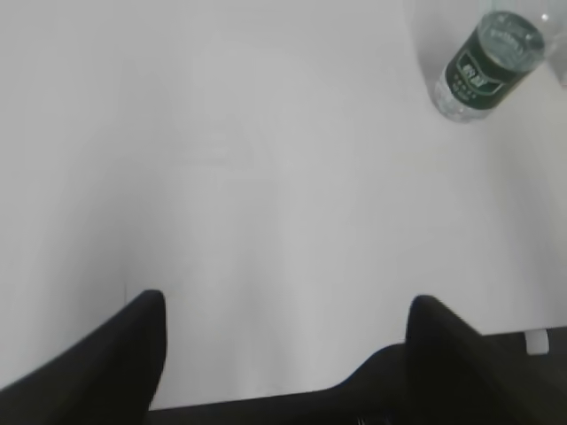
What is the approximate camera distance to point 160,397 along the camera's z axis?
0.282 m

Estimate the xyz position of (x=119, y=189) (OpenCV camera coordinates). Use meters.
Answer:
(-0.125, -0.007, 0.334)

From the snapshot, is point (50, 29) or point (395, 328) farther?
point (50, 29)

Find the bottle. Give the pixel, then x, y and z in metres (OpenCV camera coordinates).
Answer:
[484, 65], at (0.155, -0.102, 0.339)

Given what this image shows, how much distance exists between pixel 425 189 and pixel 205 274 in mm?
195

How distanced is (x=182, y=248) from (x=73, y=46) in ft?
0.677

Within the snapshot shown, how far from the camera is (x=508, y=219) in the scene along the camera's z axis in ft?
1.214

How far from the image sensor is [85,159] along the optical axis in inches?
13.35

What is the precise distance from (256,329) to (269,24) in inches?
11.09

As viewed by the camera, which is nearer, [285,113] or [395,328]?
[395,328]

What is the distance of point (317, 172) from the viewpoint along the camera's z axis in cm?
36.3

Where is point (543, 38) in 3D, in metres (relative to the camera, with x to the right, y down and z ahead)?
(0.183, -0.113, 0.310)

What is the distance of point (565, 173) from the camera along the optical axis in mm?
397

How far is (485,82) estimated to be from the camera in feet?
1.143

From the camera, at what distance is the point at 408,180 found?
37.2 cm

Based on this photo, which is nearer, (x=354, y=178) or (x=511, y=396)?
(x=511, y=396)

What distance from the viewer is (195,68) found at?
38.7 centimetres

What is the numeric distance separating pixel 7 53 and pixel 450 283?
40.6cm
